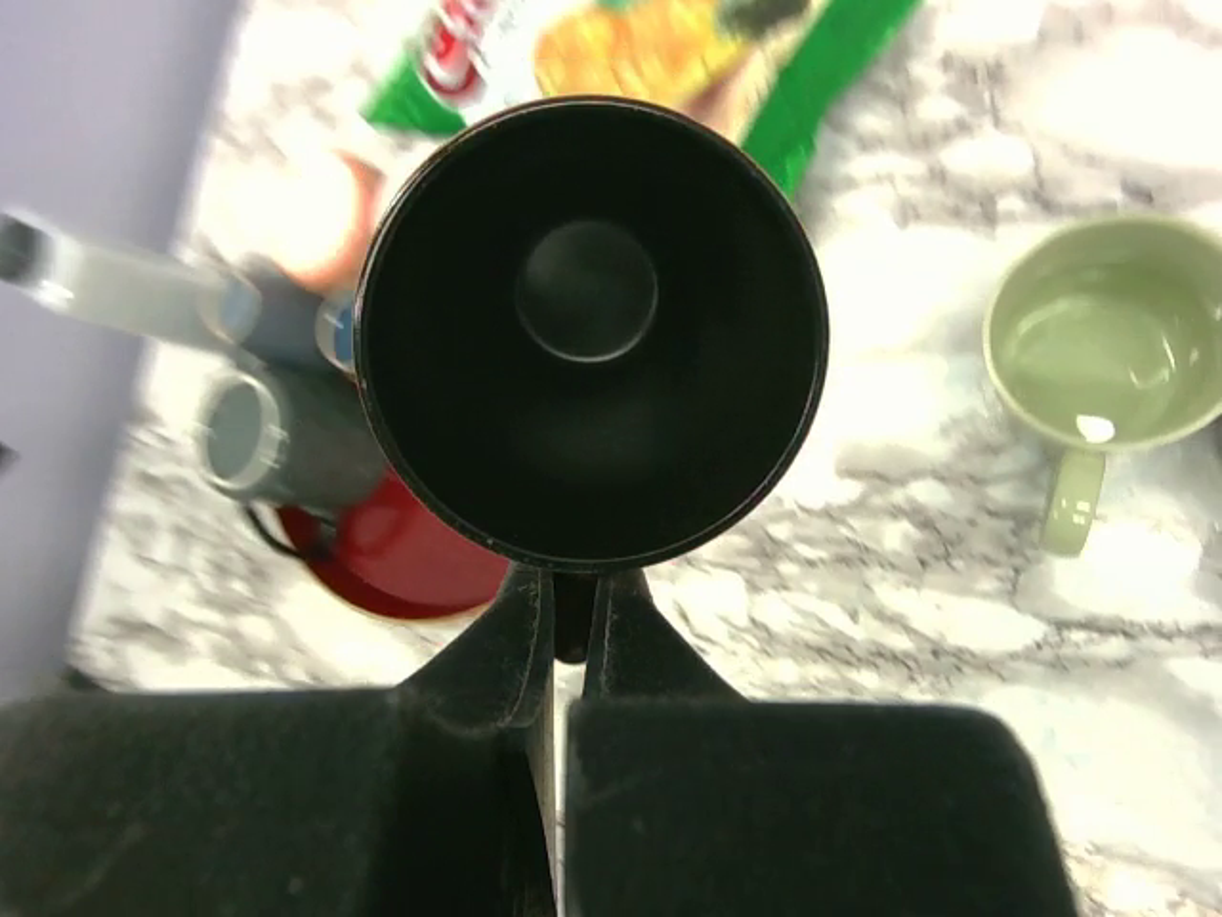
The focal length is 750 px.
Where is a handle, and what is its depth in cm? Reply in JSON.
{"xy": [1079, 469], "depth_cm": 27.7}
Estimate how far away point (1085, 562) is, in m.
0.339
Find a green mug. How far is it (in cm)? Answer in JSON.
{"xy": [1104, 319], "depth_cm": 34.2}
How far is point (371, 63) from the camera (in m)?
0.560
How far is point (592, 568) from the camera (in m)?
0.114
